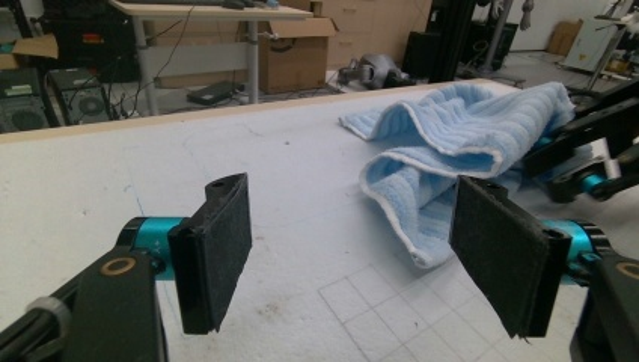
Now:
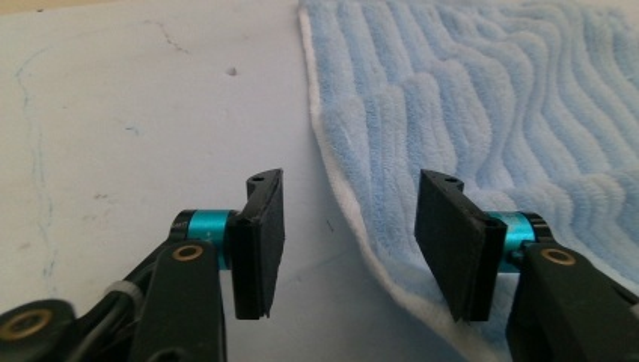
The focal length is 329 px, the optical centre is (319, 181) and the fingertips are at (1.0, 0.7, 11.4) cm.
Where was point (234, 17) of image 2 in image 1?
[282, 121]
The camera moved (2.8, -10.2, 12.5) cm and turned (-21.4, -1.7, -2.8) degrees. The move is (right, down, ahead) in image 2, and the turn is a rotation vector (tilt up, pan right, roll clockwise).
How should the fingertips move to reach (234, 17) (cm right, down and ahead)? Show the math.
In image 1: (282, 121)
Lens distortion: small
Without the rotation = (282, 121) rotated by (21.4, 1.7, 2.8) degrees = (294, -24)
Disparity in x = 294 - 234 = 60 px
Pixels from centre = 294 - 319 = -25 px
Depth = (focal length × move right - pixels from centre × move ahead) / disparity = (329 × 2.8 - (-25) × 12.5) / 60 = (921.2 - (-312.5)) / 60 = 1233.7 / 60 = 20.6 cm
Right of the camera = (x - centre x) × depth / focal length = (234 - 319) × 20.6 / 329 = -5.3 cm
Down from the camera = (y - centre y) × depth / focal length = (17 - 181) × 20.6 / 329 = -10.3 cm
Offset = (right, down, depth) - fingertips = (-5.3, -10.3, 20.6) - (1.0, 0.7, 11.4) = (-6.3, -11.0, 9.2) cm
Between the fingers? no
